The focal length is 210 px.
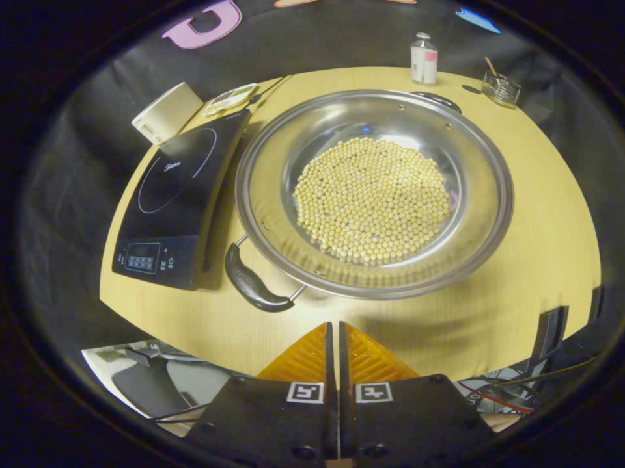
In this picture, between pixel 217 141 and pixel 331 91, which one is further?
pixel 331 91

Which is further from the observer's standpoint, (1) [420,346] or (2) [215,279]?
(2) [215,279]

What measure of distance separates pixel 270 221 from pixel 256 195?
0.04 meters

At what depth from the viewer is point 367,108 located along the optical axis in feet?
0.81

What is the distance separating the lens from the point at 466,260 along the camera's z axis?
13.4cm

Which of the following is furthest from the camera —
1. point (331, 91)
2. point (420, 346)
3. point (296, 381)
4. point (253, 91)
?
point (253, 91)

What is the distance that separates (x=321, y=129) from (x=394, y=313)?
0.948ft

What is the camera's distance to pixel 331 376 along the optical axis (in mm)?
76

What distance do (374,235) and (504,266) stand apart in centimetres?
16.6

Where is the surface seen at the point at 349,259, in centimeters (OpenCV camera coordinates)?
(3.8, 2.9, 21.1)

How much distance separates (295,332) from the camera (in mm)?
205

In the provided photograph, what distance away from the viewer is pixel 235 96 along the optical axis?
17.74 inches

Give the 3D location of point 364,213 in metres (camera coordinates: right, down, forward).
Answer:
(0.057, -0.026, 0.228)

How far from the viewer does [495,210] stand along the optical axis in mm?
136

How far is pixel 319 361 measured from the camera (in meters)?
0.09

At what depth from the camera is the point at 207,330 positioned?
23.1cm

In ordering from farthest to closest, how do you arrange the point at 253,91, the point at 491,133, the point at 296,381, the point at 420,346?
the point at 253,91, the point at 491,133, the point at 420,346, the point at 296,381

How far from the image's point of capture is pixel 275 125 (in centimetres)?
23.6

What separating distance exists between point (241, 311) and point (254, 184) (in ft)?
0.55

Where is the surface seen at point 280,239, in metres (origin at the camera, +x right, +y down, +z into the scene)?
(-0.031, 0.006, 0.200)

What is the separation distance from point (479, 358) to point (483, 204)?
19.3 cm

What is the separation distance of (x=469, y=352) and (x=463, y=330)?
0.113ft

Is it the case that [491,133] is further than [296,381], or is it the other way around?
[491,133]
